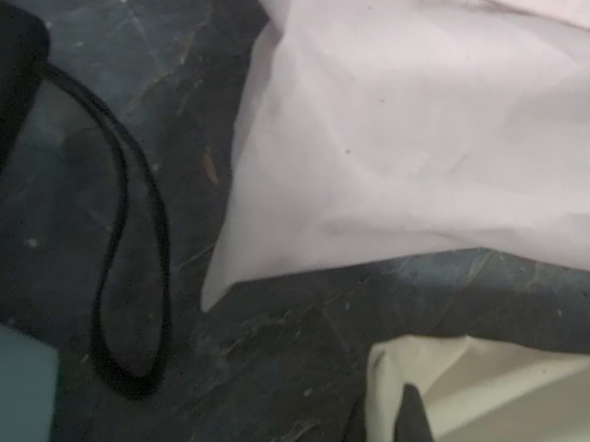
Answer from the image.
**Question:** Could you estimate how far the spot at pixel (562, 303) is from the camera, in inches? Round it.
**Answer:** About 6 in.

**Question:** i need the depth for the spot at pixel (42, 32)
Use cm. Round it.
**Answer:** About 10 cm.

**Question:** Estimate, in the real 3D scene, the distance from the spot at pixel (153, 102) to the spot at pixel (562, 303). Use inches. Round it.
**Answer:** About 5 in.

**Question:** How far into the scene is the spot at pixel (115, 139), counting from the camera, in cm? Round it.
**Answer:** About 11 cm.

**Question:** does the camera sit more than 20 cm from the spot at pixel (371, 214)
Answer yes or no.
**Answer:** No.

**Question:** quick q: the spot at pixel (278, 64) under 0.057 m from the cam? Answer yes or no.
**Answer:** No.

